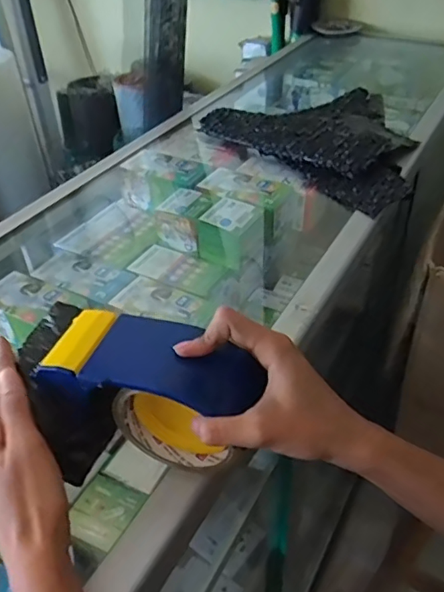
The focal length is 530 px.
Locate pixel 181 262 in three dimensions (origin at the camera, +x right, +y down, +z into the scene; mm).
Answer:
(-50, -42, 680)

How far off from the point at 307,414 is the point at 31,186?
1555 millimetres

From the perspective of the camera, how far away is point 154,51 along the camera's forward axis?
104.5cm

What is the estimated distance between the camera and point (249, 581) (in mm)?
1418

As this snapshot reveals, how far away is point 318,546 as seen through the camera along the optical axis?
4.291 ft

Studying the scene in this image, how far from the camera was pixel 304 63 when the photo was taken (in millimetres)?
1375

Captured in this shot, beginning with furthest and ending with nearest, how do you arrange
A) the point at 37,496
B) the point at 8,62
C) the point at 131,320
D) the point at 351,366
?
the point at 8,62 > the point at 351,366 > the point at 131,320 > the point at 37,496

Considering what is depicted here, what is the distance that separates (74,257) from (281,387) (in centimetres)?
46.3

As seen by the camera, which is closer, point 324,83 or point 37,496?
point 37,496

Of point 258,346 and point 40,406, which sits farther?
point 40,406

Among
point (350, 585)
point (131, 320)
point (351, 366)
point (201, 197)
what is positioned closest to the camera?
point (131, 320)

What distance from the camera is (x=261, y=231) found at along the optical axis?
660 millimetres

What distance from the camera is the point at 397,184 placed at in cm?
66.7

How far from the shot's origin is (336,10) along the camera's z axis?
142.3 centimetres

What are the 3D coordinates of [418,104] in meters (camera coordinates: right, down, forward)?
(0.496, -0.482, 1.315)

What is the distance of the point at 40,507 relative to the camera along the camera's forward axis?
30.0 centimetres

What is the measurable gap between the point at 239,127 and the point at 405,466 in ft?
2.042

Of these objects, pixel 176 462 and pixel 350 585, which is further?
pixel 350 585

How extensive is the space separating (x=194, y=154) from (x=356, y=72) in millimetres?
753

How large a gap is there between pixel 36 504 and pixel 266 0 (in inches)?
56.41

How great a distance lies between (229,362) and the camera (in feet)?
1.118

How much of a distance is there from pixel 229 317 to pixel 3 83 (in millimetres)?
1390

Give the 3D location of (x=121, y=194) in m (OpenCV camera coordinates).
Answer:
(-0.148, -0.152, 0.804)
